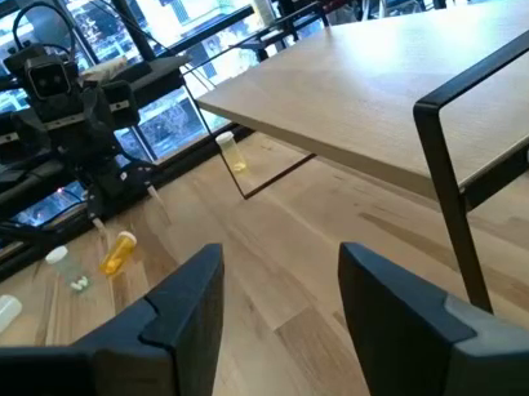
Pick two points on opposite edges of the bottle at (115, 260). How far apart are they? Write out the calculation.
Physical size ≈ 6.4 cm
Opposite edges: (107, 275), (130, 233)
Size in the image = √((130 - 107)² + (275 - 233)²) = 48 px
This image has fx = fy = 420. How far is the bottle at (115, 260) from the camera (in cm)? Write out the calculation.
Distance = focal length × physical size / size in the image = 420 × 6.4 / 48 = 56.0 cm
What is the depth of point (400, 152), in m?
0.183
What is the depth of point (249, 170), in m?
0.630
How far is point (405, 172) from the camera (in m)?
0.170
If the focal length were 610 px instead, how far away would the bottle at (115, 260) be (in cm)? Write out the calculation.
Distance = focal length × physical size / size in the image = 610 × 6.4 / 48 = 81.3 cm
